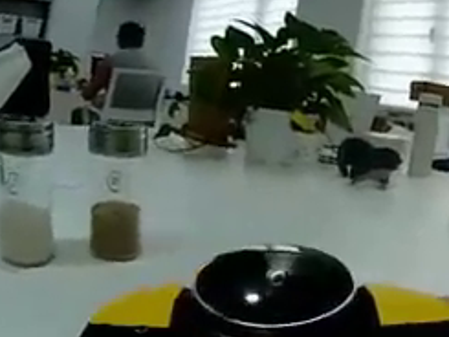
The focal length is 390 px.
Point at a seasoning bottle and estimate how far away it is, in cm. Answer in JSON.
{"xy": [22, 140], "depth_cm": 25.2}
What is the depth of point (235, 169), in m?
0.801
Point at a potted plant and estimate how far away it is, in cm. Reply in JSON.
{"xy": [292, 68], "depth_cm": 86.6}
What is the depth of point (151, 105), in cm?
260.7
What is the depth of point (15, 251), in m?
0.251
